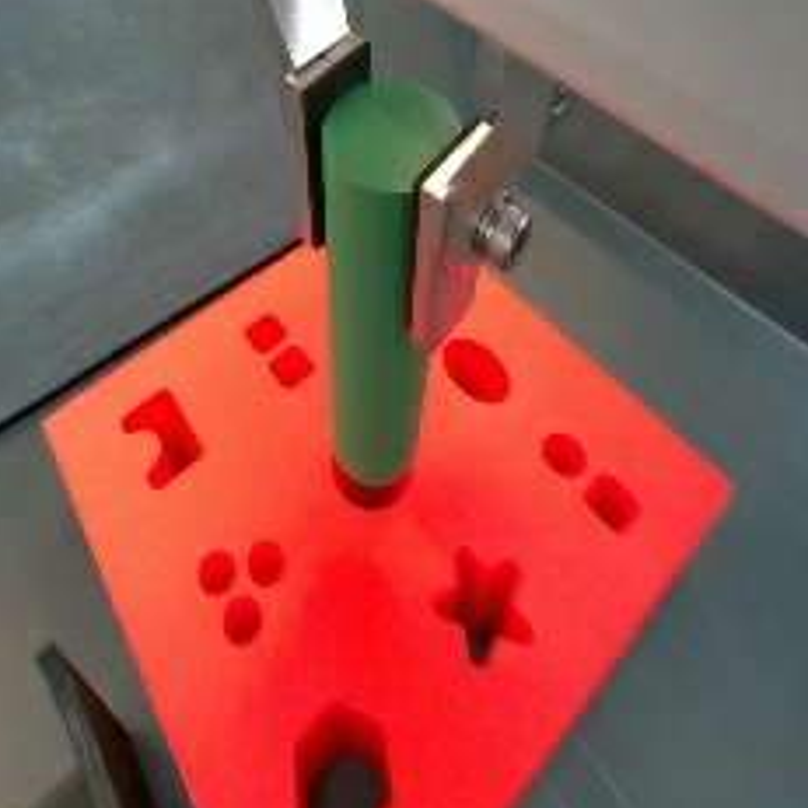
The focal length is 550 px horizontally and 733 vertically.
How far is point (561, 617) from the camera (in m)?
0.206
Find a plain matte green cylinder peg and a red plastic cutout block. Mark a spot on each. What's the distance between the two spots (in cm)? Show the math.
Plain matte green cylinder peg: at (379, 138), depth ≈ 12.1 cm
Red plastic cutout block: at (320, 627), depth ≈ 20.8 cm
Difference across the image ≈ 11.3 cm
Depth difference = 20.8 - 12.1 = 8.7 cm
Total distance = √(difference across the image² + depth difference²) = √(11.3² + 8.7²) = 14.3 cm
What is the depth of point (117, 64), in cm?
36.1
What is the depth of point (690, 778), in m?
0.221
